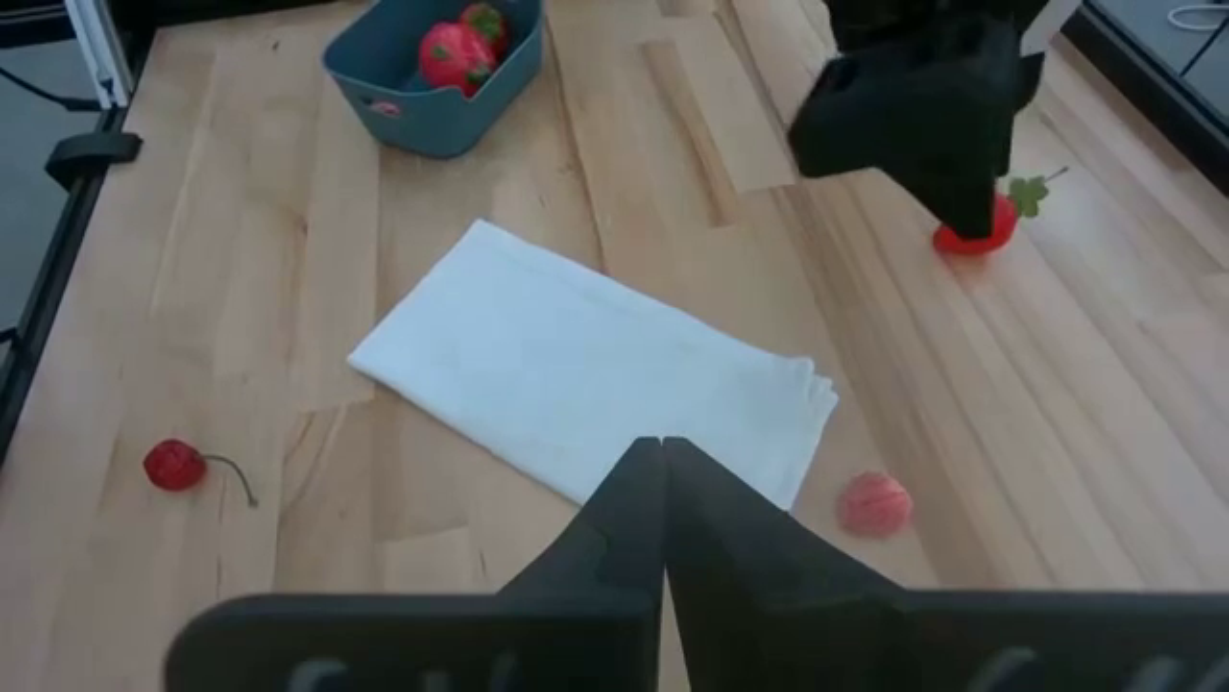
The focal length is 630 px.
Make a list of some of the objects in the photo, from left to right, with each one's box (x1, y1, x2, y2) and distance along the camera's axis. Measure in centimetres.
- red strawberry: [144, 438, 257, 507]; 30.3 cm
- blue plastic basket: [323, 0, 543, 158]; 43.6 cm
- white cloth: [349, 221, 837, 509]; 33.4 cm
- red strawberry: [419, 23, 495, 98]; 42.2 cm

